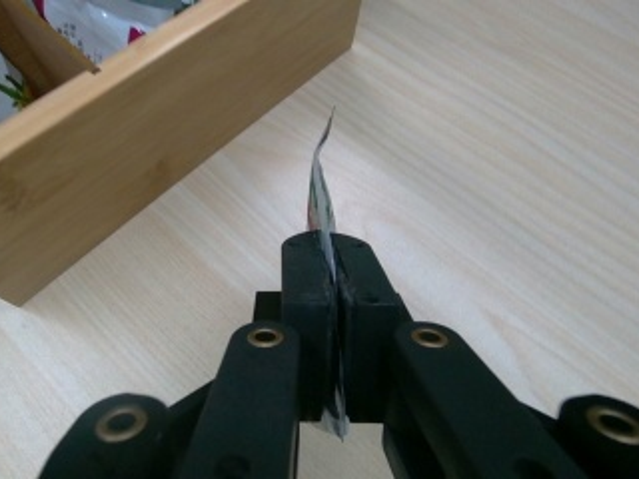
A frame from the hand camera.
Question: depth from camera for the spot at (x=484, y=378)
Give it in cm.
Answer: 6.2 centimeters

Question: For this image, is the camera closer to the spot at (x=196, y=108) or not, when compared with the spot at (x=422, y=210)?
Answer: yes

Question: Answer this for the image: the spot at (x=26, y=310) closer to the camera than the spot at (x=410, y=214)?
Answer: yes

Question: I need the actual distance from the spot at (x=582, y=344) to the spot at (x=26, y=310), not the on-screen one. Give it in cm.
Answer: 24.6 centimeters

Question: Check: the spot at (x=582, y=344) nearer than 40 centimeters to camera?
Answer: yes

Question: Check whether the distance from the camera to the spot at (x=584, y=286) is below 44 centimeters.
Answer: yes

